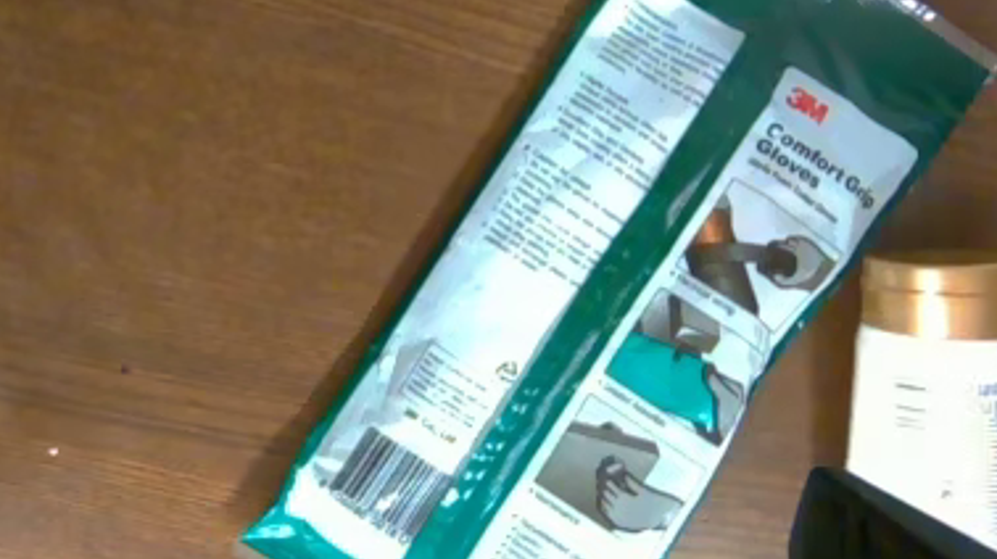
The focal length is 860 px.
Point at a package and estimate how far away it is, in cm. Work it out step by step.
Pixel: (758, 93)
Edges: (472, 200), (752, 388)
Apparent span = √((752 - 472)² + (388 - 200)²) = 337 px
Real span ≈ 12.5 cm
Distance = focal length · real span / apparent span = 860 · 12.5 / 337 = 31.9 cm
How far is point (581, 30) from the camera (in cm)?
32.5
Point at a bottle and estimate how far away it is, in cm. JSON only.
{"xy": [935, 412], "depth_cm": 30.8}
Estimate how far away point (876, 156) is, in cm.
31.9
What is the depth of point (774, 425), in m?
0.34
